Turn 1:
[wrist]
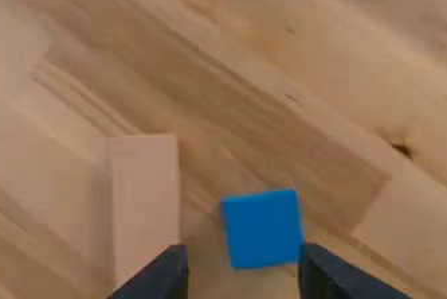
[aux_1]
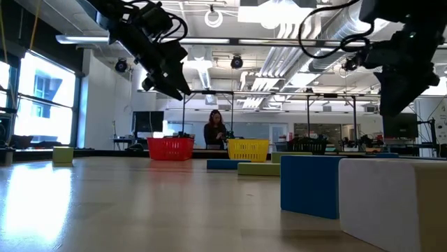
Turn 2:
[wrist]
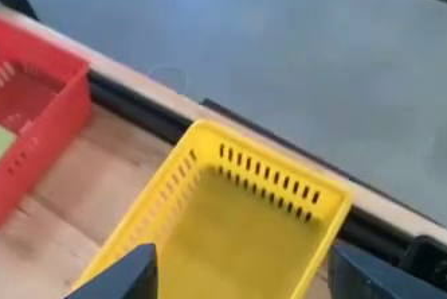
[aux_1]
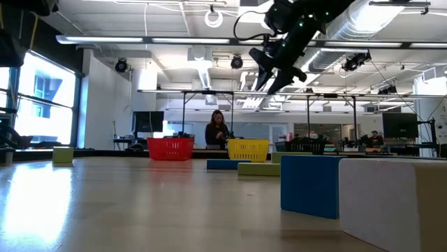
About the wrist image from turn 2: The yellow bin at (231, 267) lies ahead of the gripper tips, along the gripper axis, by 7 in.
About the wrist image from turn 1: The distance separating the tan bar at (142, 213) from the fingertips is 5 in.
